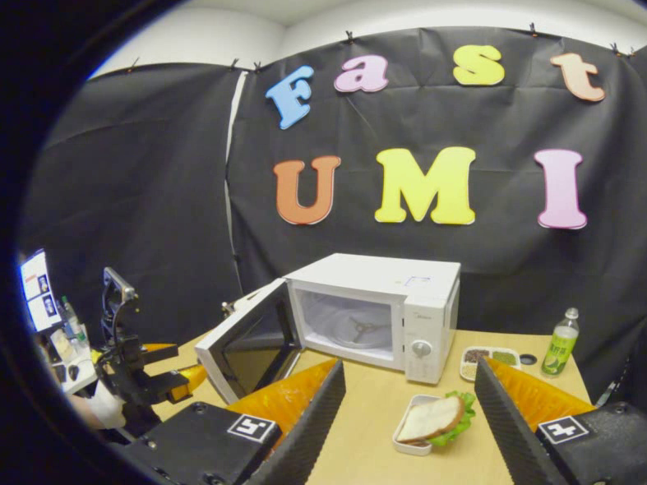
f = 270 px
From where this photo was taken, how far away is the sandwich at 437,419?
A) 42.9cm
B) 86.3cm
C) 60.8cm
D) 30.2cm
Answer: D
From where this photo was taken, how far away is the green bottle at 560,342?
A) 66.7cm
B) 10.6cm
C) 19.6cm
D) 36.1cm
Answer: D
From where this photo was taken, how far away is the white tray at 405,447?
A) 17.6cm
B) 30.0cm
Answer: B
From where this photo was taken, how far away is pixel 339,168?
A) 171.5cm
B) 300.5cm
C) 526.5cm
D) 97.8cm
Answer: D
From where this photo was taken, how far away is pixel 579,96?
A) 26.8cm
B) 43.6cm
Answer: B
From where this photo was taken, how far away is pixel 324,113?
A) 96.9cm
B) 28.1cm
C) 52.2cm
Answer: A
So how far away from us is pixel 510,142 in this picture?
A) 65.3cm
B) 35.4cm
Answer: A
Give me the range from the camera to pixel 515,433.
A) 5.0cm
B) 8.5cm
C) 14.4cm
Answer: A
